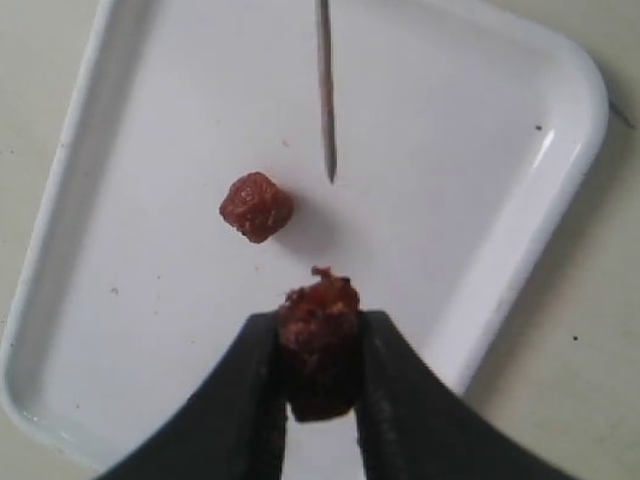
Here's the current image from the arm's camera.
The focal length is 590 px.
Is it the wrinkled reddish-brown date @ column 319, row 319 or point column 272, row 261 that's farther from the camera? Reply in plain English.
Seen from the camera, of the wrinkled reddish-brown date @ column 319, row 319 and point column 272, row 261 the further one is point column 272, row 261.
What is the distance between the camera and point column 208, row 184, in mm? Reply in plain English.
The estimated depth of point column 208, row 184 from the camera is 247 millimetres.
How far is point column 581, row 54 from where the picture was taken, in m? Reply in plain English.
The camera sees point column 581, row 54 at a depth of 0.198 metres.
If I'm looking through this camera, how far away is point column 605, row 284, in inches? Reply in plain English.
Point column 605, row 284 lies at roughly 8.8 inches from the camera.
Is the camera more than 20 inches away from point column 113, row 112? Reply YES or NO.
NO.
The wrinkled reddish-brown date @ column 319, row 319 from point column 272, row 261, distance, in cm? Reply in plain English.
A string stretched from the wrinkled reddish-brown date @ column 319, row 319 to point column 272, row 261 would measure 14.0 centimetres.
